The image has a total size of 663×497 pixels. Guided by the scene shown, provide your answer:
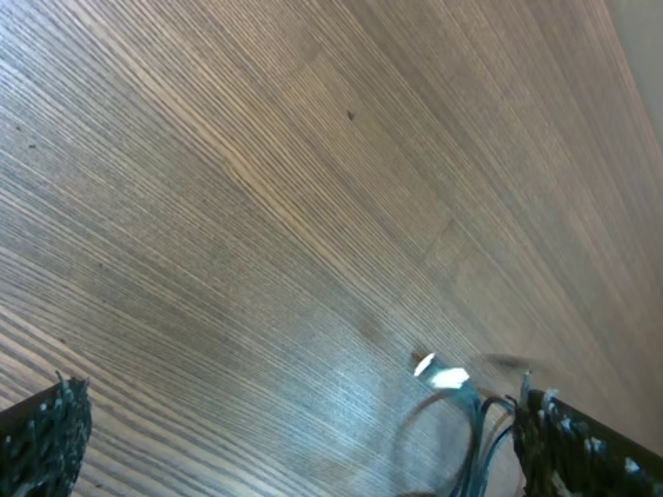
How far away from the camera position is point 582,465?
7.6 cm

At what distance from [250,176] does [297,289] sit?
78mm

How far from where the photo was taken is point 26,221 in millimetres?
201

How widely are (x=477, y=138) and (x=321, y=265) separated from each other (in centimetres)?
17.2

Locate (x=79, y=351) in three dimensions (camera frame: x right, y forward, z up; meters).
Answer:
(-0.128, 0.220, -0.052)

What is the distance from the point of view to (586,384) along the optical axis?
51.4 cm

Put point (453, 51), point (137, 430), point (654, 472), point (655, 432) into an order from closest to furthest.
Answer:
point (654, 472)
point (137, 430)
point (453, 51)
point (655, 432)

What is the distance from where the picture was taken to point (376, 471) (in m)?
0.347

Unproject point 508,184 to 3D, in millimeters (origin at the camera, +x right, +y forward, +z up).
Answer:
(152, 393, 55)

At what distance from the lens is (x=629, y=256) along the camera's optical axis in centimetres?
53.1

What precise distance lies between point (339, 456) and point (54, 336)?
210 millimetres

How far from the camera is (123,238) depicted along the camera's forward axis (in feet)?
0.738

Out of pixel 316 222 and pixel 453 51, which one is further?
pixel 453 51

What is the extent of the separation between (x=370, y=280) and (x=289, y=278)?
0.217ft

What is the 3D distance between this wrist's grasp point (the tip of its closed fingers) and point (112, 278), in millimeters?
169

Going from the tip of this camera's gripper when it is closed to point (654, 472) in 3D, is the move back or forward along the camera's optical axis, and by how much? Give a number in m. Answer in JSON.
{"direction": "back", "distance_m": 0.031}

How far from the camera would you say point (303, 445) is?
0.305m

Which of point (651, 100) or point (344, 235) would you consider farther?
point (651, 100)

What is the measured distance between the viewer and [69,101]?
0.204 meters

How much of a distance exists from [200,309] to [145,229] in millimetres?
55

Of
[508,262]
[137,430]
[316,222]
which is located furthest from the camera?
[508,262]

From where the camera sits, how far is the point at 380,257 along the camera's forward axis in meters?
0.322

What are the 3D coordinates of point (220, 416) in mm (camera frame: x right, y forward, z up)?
(-68, 268, -102)

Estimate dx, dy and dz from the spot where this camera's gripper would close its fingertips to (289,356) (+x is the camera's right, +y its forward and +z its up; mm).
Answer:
(-22, 195, -36)

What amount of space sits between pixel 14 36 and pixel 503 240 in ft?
1.204

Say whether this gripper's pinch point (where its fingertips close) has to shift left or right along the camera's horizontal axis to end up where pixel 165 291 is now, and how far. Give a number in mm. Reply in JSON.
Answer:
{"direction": "left", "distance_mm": 85}

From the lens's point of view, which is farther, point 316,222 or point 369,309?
point 369,309
